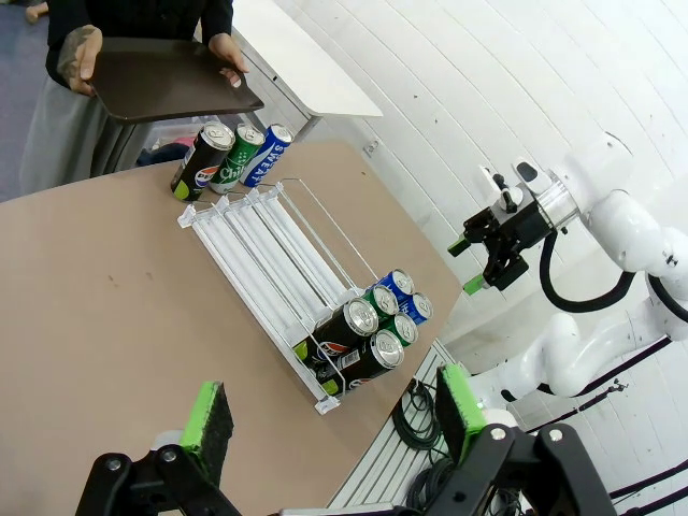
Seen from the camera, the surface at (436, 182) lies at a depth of 2.0 metres.
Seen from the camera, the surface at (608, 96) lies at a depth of 1.4 metres.
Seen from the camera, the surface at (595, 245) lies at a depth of 1.7 metres.
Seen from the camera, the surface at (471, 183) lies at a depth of 1.9 metres.
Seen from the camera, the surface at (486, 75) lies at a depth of 1.7 metres.
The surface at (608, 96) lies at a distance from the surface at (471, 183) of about 0.9 metres.
